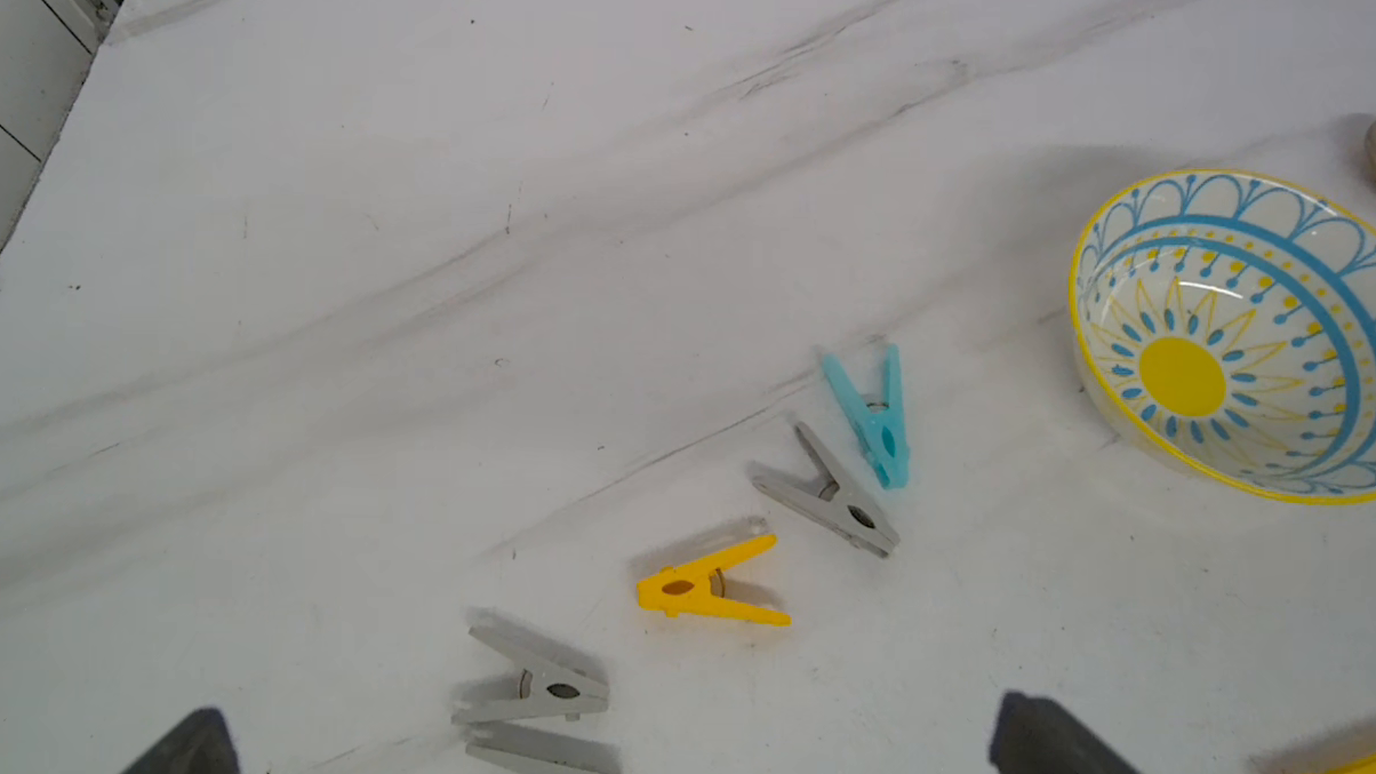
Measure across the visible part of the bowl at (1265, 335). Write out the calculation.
Real size ≈ 10.5 cm
Edges: (1212, 477), (1323, 198)
Apparent size = √((1323 - 1212)² + (477 - 198)²) = 300 px
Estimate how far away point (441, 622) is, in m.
0.29
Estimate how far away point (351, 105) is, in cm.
41.5
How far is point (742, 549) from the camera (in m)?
0.29
